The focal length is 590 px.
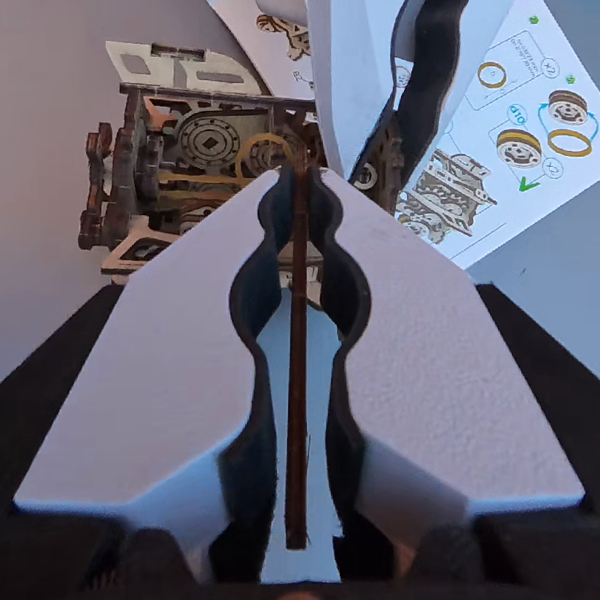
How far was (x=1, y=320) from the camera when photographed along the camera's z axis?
206 millimetres

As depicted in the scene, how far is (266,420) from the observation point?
79 mm

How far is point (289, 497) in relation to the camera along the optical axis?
0.385 feet

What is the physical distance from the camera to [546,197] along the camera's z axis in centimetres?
25.0

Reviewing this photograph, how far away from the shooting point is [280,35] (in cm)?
23.5

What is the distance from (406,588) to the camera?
0.188 ft

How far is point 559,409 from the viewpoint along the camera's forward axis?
77 millimetres
